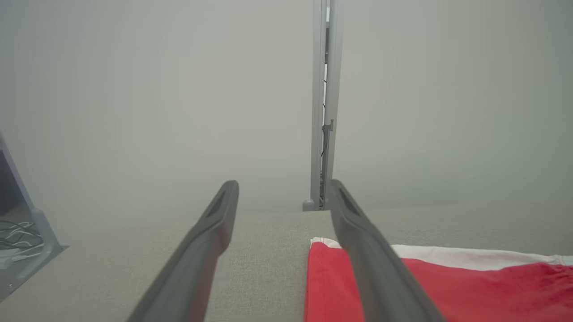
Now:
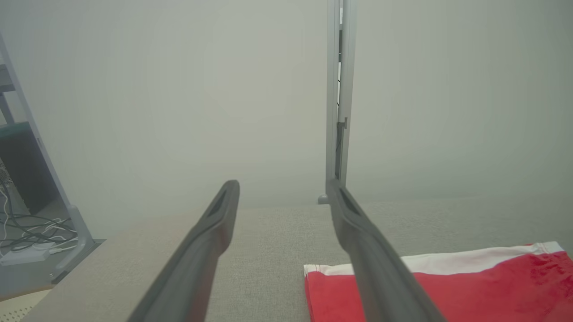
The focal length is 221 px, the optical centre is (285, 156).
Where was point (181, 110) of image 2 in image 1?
[156, 108]
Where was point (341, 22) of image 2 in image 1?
[328, 20]
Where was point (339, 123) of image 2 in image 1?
[325, 126]
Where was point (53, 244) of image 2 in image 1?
[16, 250]
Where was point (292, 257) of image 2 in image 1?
[269, 274]
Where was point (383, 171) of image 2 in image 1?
[369, 176]
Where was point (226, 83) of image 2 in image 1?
[205, 80]
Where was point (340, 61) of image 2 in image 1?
[326, 61]
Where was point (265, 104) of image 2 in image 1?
[247, 104]
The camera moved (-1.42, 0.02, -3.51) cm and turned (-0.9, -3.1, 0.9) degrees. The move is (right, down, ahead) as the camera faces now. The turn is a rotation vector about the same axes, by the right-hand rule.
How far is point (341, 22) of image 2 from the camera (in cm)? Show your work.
Same point in image 1: (328, 20)
Lens distortion: small
Without the rotation = (328, 20) rotated by (0.9, 3.1, -0.9) degrees = (339, 13)
Shift in y = 13 - 22 = -9 px, too small to triangulate
Depth by eye ~ 58.1 cm
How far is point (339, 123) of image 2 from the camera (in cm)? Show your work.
Same point in image 1: (325, 126)
Lens distortion: small
Without the rotation = (325, 126) rotated by (0.9, 3.1, -0.9) degrees = (337, 121)
Shift in x = 337 - 339 = -2 px, too small to triangulate
Depth by eye ~ 66.9 cm
